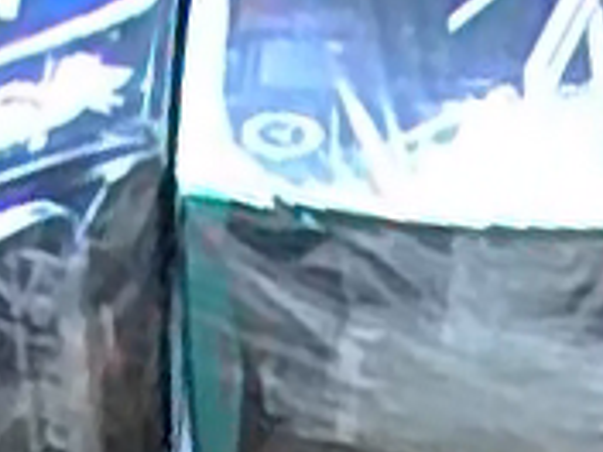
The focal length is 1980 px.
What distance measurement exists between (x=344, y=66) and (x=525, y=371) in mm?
91

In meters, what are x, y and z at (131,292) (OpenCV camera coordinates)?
(-0.044, 0.017, 0.511)

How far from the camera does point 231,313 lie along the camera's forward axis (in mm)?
515

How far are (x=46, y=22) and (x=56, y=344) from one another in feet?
0.276

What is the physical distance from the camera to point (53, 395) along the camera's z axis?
524 millimetres

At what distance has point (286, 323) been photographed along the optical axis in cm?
51.0

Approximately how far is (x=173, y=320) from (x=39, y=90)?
0.073m

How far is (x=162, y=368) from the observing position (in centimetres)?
53.6

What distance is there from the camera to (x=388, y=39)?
527 mm

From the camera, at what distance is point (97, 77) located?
500mm

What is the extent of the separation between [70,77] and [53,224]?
42 millimetres

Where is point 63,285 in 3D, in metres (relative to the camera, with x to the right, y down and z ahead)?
(-0.060, 0.015, 0.496)

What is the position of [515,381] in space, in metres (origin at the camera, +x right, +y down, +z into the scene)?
(0.054, 0.040, 0.518)

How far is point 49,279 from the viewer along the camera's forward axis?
49.3 cm

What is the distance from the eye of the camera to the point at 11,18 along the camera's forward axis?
0.515 metres

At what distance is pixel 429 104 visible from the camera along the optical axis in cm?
50.2
